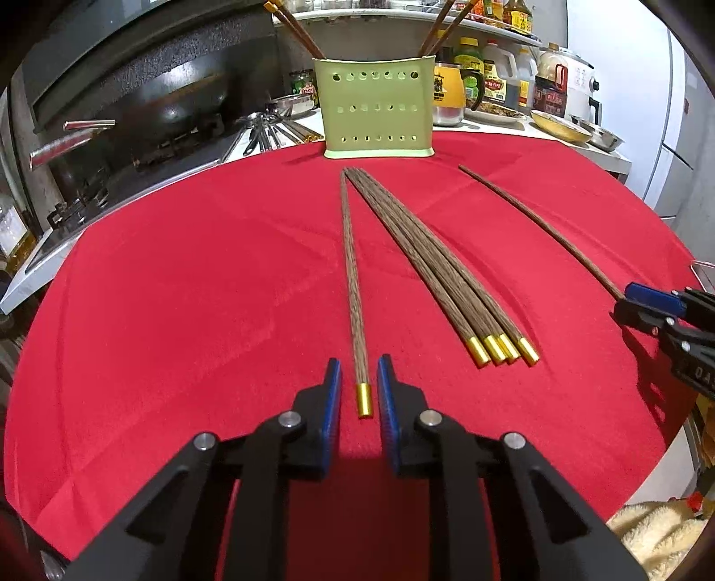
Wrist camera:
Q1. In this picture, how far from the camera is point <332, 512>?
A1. 0.089 meters

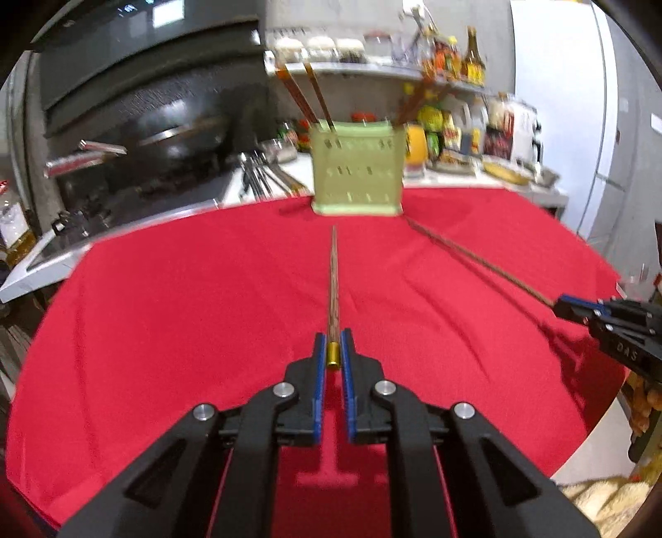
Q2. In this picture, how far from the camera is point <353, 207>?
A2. 0.377 meters

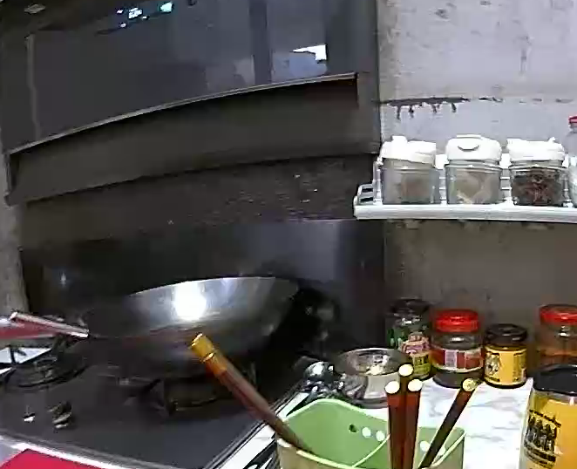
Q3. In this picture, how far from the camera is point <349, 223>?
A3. 0.909 meters

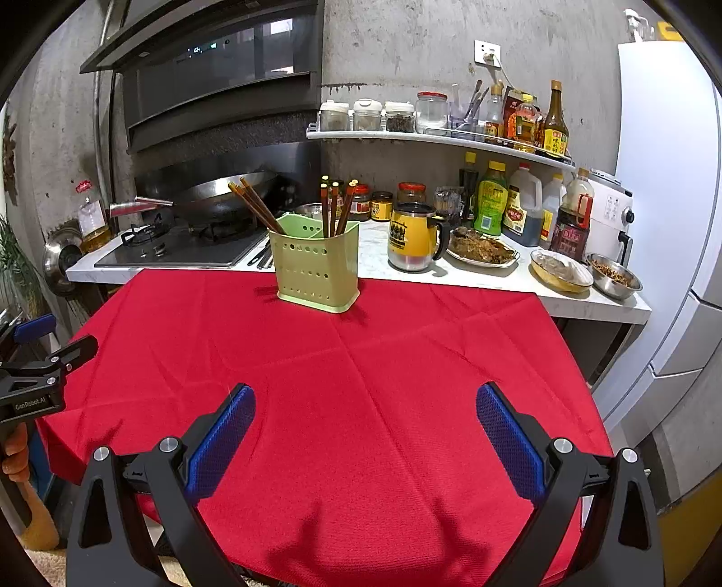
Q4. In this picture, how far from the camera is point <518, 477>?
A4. 0.066 meters

